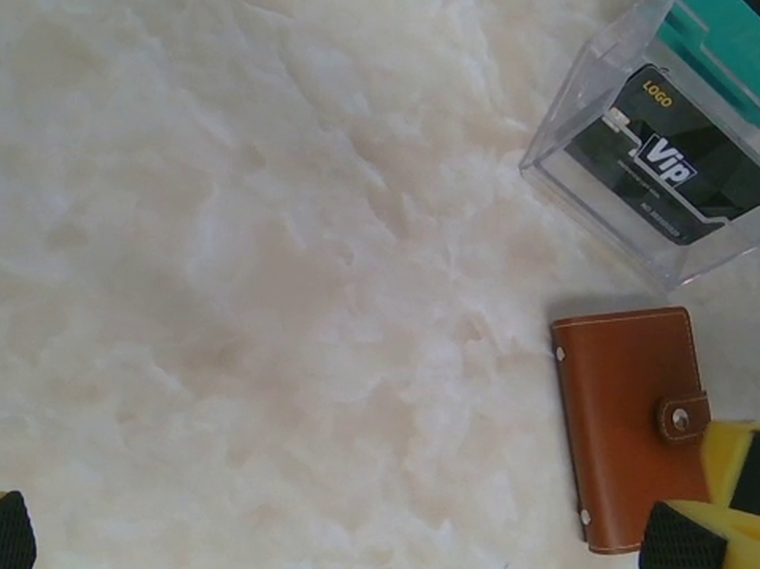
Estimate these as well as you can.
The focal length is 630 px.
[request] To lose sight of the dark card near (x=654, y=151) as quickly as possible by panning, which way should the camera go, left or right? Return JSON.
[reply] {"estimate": "left"}
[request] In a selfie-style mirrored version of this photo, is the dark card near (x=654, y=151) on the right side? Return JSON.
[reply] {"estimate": "no"}
